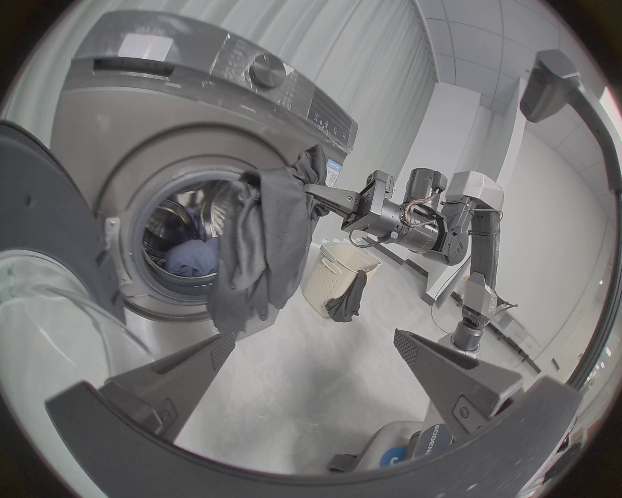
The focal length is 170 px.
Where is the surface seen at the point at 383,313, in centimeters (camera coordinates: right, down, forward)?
(53.1, 48.1, 112.9)

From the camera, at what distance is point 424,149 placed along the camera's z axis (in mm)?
1832

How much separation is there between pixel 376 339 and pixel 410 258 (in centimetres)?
198.9

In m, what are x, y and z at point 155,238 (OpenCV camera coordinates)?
(-0.508, -0.031, 0.428)

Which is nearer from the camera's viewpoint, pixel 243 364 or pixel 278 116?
pixel 278 116

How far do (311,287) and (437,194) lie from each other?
80.2 cm

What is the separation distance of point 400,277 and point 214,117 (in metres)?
2.193

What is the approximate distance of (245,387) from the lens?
449 millimetres

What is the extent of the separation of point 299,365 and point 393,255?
2218mm

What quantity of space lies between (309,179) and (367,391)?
0.847 m

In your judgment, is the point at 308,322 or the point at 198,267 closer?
the point at 198,267

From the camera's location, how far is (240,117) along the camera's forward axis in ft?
0.670

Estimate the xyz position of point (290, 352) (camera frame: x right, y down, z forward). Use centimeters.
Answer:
(-8.6, 44.6, 64.3)

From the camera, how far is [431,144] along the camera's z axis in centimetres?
175.8

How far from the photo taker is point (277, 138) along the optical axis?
26.8cm

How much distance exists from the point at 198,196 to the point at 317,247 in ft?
4.199

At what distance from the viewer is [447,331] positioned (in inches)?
47.21

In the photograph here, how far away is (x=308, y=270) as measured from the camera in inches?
48.84

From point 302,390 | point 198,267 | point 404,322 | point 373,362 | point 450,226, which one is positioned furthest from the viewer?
point 404,322

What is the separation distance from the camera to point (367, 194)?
20.5cm

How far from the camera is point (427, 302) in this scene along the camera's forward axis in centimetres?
158.4

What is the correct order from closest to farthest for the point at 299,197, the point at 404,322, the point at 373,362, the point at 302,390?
the point at 299,197, the point at 302,390, the point at 373,362, the point at 404,322

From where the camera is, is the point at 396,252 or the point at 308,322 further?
the point at 396,252
